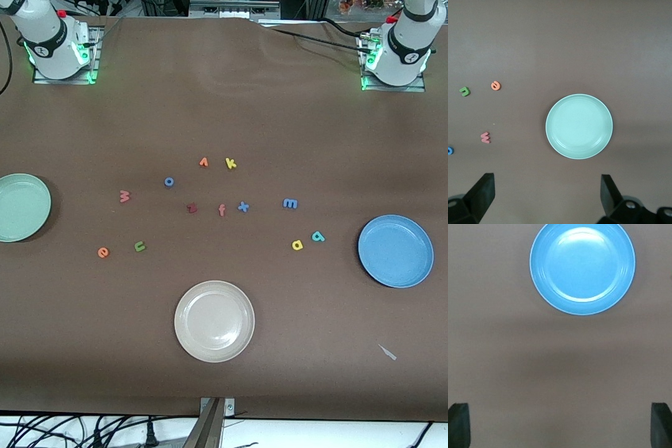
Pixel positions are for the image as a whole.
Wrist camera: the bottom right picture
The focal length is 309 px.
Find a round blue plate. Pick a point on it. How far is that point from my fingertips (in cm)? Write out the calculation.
Where the fingertips would meet: pixel (561, 409), depth ~ 16.4 cm
Round blue plate: pixel (582, 261), depth ~ 59.4 cm
Ahead = object depth - fingertip depth = 59.4 - 16.4 = 43.0 cm
Right of the fingertips ~ 1.4 cm
Down from the fingertips ~ -12.3 cm
Total distance = sqrt(ahead**2 + right**2 + down**2) = sqrt(43.0**2 + 1.4**2 + (-12.3)**2) = 44.7 cm
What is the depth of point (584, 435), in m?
0.651
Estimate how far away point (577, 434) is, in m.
0.651
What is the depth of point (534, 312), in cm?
61.3
